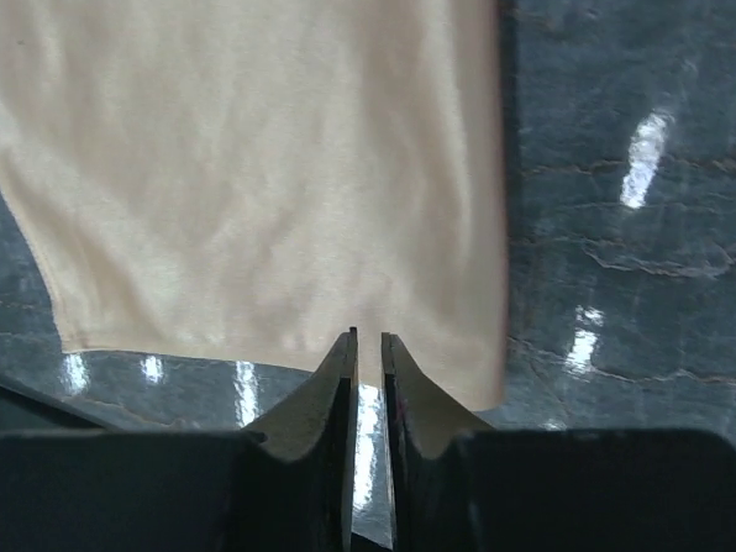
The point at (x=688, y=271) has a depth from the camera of 5.5 in.
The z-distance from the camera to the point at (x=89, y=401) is 11.9 in.
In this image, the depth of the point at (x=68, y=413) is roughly 12.6 in.
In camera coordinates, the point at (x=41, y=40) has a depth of 7.9 in.
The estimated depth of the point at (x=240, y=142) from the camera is 7.2 in.
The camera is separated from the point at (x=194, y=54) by 6.9 in.
